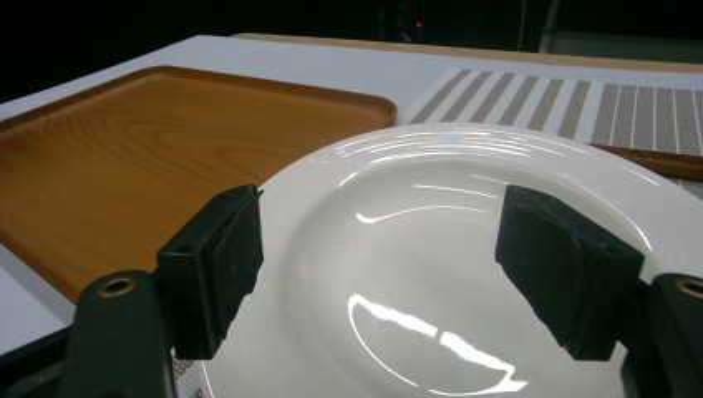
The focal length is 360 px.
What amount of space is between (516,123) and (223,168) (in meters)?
0.235

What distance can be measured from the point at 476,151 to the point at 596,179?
6.2 centimetres

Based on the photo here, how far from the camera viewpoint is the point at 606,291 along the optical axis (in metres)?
0.069

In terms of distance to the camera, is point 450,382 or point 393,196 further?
point 393,196

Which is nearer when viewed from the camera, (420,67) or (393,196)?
(393,196)

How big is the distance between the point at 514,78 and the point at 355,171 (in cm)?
24.7

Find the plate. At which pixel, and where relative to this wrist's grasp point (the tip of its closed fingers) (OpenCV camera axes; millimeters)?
[431, 218], offset (36, 4, 87)

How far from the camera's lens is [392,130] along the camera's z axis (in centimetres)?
23.0

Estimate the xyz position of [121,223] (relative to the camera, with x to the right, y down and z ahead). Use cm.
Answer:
(-14.9, 1.6, 23.4)

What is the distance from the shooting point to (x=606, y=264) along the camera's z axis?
0.067 metres

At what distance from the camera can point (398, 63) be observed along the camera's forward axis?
437 mm

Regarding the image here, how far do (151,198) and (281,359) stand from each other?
0.178 m

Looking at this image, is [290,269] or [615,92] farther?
[615,92]

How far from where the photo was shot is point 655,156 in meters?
0.223

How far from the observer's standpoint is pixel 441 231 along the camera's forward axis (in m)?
0.192

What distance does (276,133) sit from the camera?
0.312 m

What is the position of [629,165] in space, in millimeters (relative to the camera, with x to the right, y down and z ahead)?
(138, -17, 178)

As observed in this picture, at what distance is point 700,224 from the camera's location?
0.486 ft
